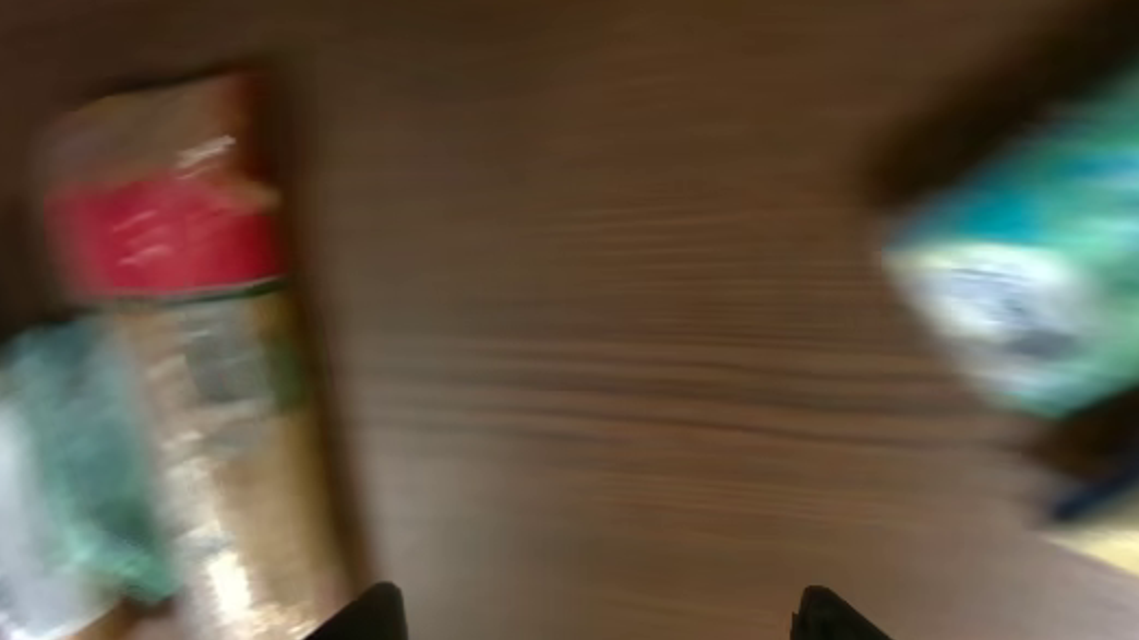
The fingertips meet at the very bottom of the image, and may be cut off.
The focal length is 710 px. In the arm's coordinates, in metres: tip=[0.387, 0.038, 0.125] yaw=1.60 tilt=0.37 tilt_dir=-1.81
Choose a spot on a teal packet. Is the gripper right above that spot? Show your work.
Teal packet: at (1098, 263)
Going straight down, the gripper lands at: (753, 341)
Offset right in the picture ≈ 0.076 m
Offset up in the picture ≈ 0.035 m
Picture right, in the arm's axes = (cos(yaw), sin(yaw)) = (cos(1.60), sin(1.60)) = (-0.029, 1.000)
Picture up, in the arm's axes = (-sin(yaw), cos(yaw)) = (-1.000, -0.029)
Move = offset right × picture right + offset up × picture up = 0.076 × (-0.029, 1.000) + 0.035 × (-1.000, -0.029) = (-0.037, 0.075) m
Goal = tip + move = (0.387, 0.038) + (-0.037, 0.075) = (0.350, 0.113) m
Distance to move = √((-0.037)² + 0.075²) = 0.084 m
Lined up (within 0.02 m)? 0.084 ≥ 0.02, so no
